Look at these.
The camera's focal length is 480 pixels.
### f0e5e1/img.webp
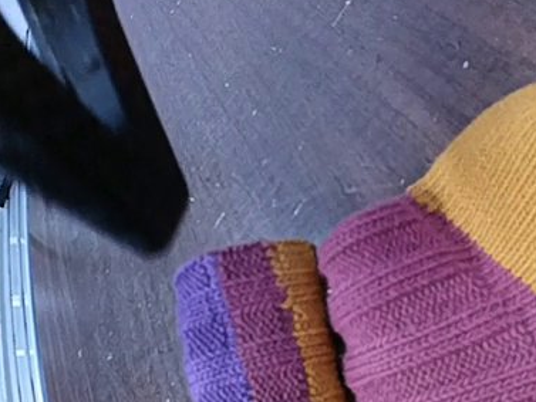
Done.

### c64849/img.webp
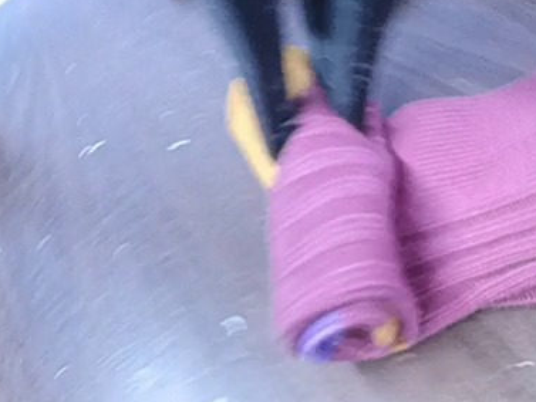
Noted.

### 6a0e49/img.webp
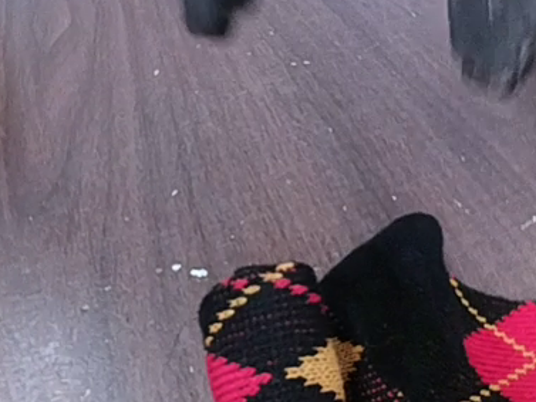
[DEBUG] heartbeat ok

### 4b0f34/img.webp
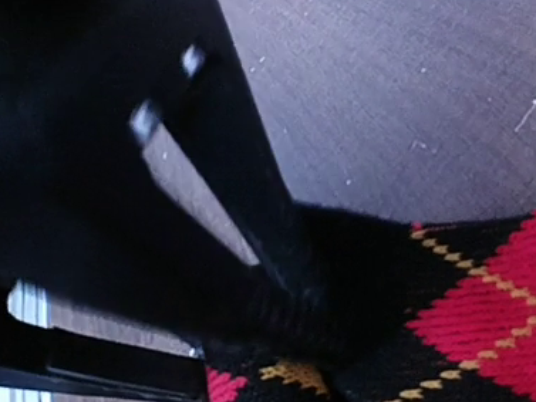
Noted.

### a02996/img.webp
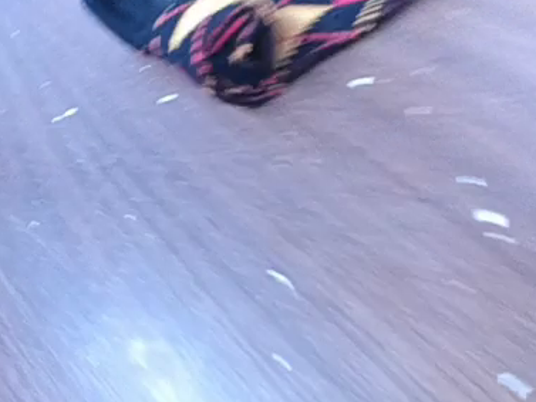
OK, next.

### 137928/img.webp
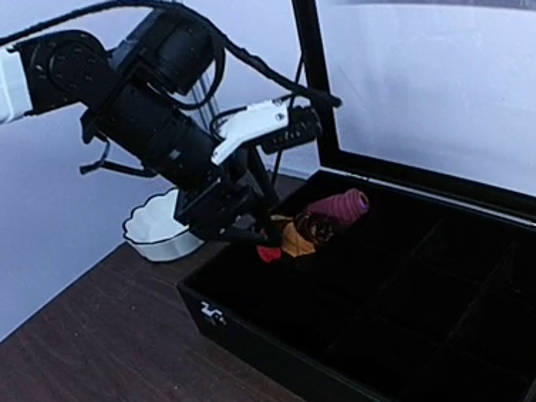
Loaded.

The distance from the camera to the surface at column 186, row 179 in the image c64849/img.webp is 18 cm.
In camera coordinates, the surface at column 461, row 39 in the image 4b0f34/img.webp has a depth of 11 cm.
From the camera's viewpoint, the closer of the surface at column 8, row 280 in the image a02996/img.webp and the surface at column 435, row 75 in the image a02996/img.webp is the surface at column 435, row 75 in the image a02996/img.webp.
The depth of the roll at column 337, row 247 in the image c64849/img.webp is 10 cm.
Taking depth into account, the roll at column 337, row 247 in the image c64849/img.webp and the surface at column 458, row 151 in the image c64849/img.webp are 6 cm apart.
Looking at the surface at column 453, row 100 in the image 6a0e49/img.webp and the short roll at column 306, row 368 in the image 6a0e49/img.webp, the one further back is the surface at column 453, row 100 in the image 6a0e49/img.webp.
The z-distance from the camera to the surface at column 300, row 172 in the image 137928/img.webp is 79 cm.
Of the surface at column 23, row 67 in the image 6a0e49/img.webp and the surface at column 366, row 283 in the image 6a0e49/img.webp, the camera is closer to the surface at column 366, row 283 in the image 6a0e49/img.webp.
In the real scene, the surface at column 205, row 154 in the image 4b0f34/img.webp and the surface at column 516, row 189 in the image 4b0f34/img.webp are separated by 6 cm, point to point.
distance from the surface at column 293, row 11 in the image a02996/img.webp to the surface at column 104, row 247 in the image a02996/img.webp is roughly 11 cm
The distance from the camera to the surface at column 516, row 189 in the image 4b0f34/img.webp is 9 cm.
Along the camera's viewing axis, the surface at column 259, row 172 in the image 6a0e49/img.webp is 16 cm out.
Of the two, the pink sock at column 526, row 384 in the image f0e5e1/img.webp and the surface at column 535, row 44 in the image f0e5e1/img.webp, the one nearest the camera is the pink sock at column 526, row 384 in the image f0e5e1/img.webp.
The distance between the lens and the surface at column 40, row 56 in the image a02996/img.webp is 23 cm.
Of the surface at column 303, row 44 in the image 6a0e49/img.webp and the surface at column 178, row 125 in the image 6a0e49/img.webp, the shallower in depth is the surface at column 178, row 125 in the image 6a0e49/img.webp.
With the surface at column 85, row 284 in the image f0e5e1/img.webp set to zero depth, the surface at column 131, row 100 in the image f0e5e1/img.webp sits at -15 cm.
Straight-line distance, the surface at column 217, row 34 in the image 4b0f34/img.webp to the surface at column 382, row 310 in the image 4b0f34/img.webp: 6 cm.
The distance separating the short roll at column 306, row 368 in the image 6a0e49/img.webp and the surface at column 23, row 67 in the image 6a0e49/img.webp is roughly 20 cm.
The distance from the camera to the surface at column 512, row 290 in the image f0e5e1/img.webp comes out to 7 cm.
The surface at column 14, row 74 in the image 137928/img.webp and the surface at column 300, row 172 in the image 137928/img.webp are 53 cm apart.
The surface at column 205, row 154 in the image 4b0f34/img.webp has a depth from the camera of 9 cm.
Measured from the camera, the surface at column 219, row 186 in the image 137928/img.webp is 40 cm away.
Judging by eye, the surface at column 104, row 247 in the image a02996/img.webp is 16 cm from the camera.
